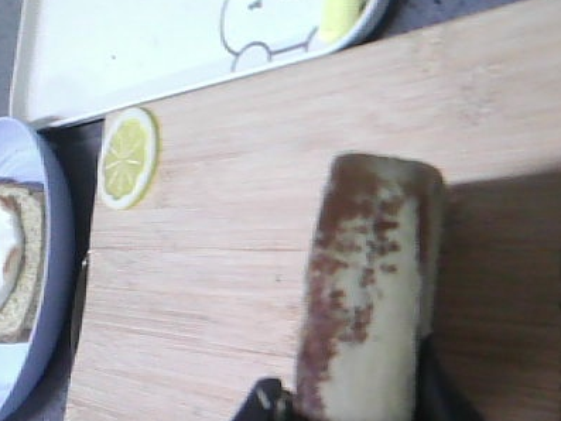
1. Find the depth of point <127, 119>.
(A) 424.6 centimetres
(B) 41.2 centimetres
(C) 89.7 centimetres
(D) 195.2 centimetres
B
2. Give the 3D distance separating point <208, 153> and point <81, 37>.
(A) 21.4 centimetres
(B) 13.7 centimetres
A
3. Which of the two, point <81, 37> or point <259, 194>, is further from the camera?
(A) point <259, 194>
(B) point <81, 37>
B
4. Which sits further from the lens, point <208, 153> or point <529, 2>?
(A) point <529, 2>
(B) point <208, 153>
B
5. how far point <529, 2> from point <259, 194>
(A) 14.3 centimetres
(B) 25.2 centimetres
A
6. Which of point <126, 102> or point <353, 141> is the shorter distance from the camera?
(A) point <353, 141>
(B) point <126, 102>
A
